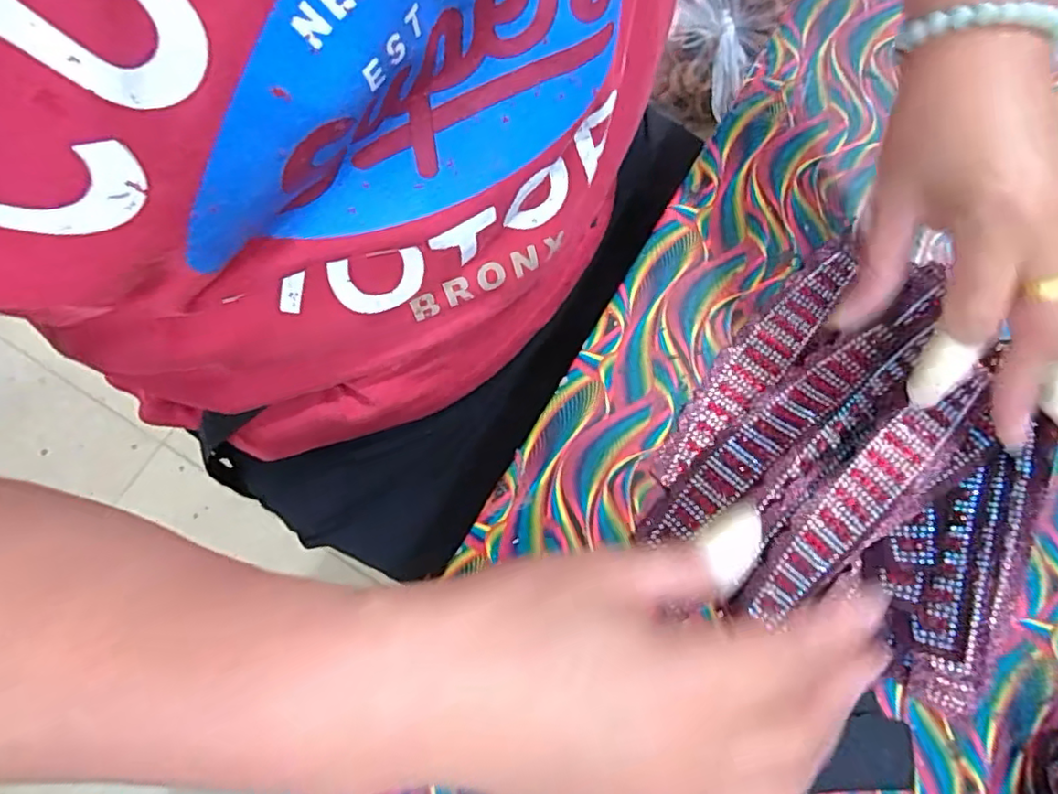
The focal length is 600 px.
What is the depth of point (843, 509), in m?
0.267
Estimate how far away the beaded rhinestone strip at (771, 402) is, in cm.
28.7
